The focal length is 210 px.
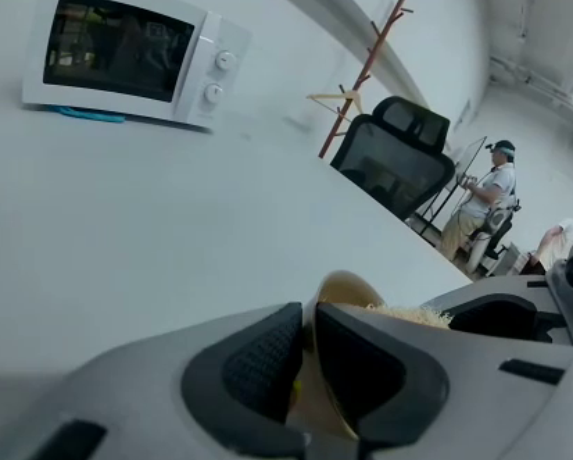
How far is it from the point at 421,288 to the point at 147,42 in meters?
0.65

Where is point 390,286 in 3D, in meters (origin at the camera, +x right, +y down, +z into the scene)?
(0.146, 0.084, 0.276)

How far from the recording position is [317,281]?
234 mm

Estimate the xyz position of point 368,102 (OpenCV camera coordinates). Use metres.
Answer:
(0.589, -0.924, 1.281)

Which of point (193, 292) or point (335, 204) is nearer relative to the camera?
point (193, 292)

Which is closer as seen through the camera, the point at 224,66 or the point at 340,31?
the point at 224,66

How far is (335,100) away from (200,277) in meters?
1.24

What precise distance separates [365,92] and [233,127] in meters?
1.14

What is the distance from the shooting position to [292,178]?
441 mm

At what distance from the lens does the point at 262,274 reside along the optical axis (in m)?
0.21

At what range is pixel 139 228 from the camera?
18.7 cm

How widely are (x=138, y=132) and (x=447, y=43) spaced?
231.5 cm

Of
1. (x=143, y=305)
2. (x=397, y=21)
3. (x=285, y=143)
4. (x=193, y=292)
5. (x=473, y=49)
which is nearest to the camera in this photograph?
(x=143, y=305)

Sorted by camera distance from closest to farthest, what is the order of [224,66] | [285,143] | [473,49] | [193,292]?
[193,292], [224,66], [285,143], [473,49]

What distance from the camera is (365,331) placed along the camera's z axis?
3.09 inches

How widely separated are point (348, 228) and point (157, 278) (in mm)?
303

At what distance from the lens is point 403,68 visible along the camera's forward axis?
1082mm

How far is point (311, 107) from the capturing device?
3.602 feet

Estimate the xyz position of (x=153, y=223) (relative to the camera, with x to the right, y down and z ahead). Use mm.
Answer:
(-137, -4, 200)

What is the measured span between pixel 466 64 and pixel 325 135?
2.16m

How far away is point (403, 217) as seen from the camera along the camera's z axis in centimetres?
75.4

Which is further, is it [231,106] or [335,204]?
[231,106]

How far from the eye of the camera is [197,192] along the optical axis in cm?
26.9
